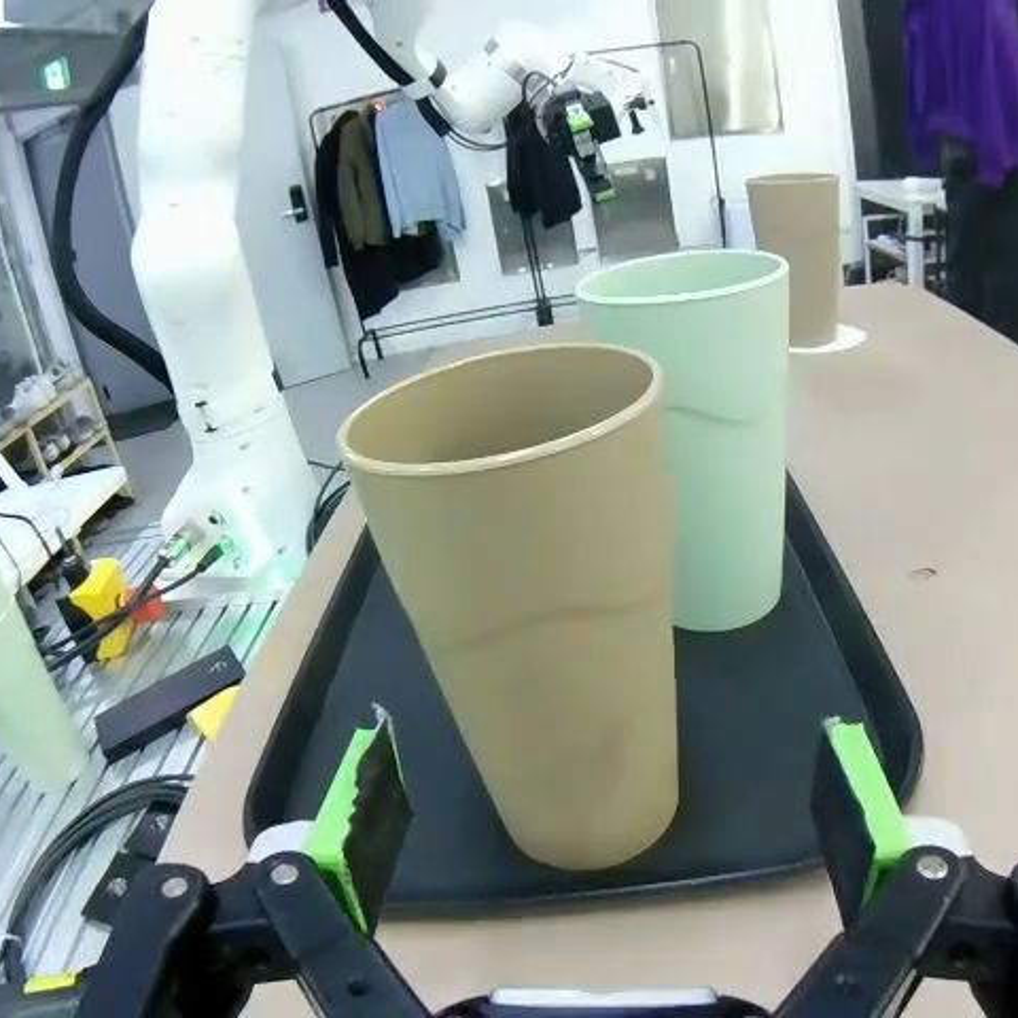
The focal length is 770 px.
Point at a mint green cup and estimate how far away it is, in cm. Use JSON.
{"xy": [705, 312], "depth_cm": 26.1}
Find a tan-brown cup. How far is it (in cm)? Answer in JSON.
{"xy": [512, 486], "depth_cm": 16.2}
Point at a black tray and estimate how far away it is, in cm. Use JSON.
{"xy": [762, 683], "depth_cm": 31.3}
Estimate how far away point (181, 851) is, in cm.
27.1
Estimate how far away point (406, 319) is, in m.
4.017
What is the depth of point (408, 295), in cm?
395.6
